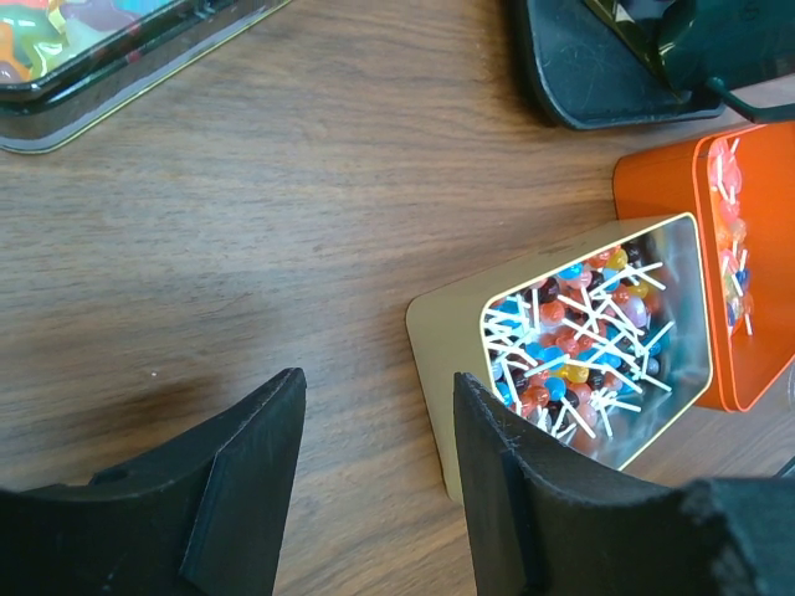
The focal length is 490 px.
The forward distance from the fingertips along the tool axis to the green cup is 257 mm.
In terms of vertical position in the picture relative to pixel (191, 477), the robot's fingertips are further up.
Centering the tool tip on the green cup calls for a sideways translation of 221 mm to the right.
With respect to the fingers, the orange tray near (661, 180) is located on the right.
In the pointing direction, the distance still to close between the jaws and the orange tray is 175 mm.
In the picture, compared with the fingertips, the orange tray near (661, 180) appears higher.
